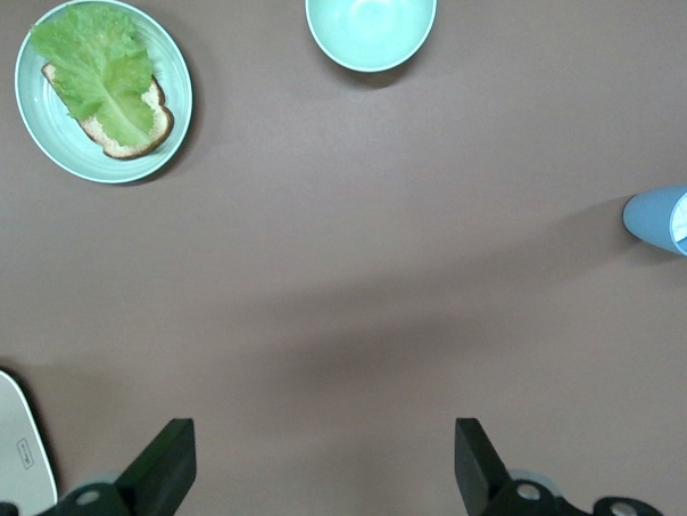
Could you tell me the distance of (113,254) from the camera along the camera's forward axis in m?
0.56

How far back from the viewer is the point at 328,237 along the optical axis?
54.5 cm

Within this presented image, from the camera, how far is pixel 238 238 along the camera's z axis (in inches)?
21.58

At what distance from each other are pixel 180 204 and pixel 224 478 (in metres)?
0.38

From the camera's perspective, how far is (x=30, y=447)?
572 millimetres

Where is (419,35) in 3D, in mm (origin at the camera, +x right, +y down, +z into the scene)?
(80, -235, 464)

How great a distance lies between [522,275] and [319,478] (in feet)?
1.27

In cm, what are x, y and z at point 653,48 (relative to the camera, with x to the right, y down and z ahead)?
(35.7, -24.1, 49.7)

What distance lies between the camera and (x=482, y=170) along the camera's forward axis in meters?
0.53

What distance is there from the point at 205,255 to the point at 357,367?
0.24 metres

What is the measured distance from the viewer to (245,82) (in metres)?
0.52

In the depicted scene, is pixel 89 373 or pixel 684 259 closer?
pixel 684 259

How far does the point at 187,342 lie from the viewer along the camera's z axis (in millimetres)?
573

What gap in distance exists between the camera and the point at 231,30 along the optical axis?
0.51m

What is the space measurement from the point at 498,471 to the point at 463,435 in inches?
0.83

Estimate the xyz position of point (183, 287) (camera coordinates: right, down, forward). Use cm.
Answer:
(-20.2, 3.7, 56.1)

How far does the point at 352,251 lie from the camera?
21.53 inches

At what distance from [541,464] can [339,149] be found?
19.57 inches

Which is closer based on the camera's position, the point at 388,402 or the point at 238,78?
the point at 238,78

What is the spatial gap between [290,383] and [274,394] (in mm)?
27

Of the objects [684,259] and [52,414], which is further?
[52,414]
